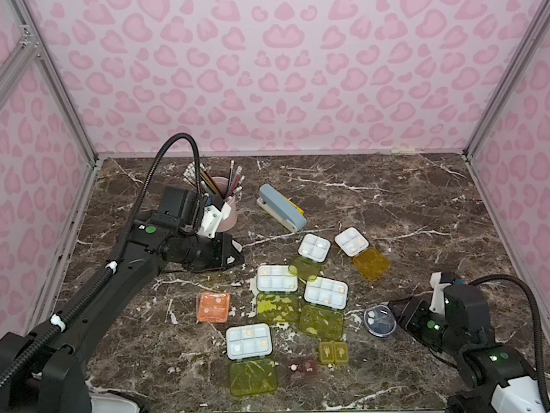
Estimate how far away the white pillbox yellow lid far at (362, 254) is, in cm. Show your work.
Edge pixels: (340, 231), (384, 276)
True span ≈ 15.3 cm
Span in pixels = sqrt((384 - 340)^2 + (276 - 231)^2) = 63 px
Focal length ≈ 400 px
Distance = focal length * true span / span in pixels = 400 * 15.3 / 63 = 97.1 cm
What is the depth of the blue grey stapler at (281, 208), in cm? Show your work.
Edge pixels: (259, 189), (303, 228)
True span ≈ 15.5 cm
Span in pixels = sqrt((303 - 259)^2 + (228 - 189)^2) = 59 px
Distance = focal length * true span / span in pixels = 400 * 15.5 / 59 = 105.1 cm
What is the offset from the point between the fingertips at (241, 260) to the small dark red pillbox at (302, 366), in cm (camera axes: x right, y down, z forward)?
12.6, 23.0, 3.3
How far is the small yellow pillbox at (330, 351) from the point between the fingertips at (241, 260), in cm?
27.0
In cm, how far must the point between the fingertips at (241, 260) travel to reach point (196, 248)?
14.4
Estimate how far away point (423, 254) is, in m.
1.01
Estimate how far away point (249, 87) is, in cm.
109.7
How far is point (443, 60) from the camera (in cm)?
103.7
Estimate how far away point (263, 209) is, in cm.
109.7
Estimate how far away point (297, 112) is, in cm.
116.5
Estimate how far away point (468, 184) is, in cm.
116.1
